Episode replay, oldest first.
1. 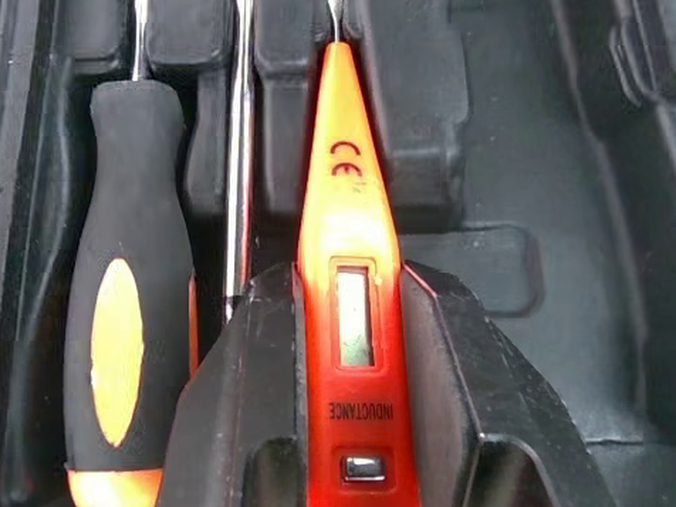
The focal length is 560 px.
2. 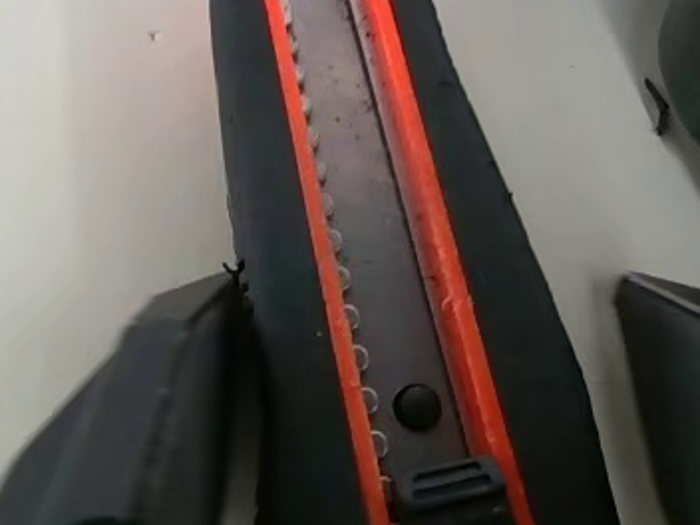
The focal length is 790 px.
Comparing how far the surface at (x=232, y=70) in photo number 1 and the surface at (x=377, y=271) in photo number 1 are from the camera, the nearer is the surface at (x=377, y=271) in photo number 1.
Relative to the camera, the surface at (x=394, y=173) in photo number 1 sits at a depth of 10.4 centimetres.
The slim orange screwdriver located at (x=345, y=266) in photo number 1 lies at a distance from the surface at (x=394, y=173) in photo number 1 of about 2.3 centimetres.
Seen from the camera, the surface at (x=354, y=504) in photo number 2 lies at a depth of 7.9 centimetres.
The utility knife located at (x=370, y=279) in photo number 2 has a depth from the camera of 9.7 centimetres.
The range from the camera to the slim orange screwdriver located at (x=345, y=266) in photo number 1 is 9.0 centimetres.
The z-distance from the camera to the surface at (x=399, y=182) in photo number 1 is 10.5 centimetres.
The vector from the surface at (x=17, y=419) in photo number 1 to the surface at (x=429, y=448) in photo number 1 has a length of 6.7 centimetres.
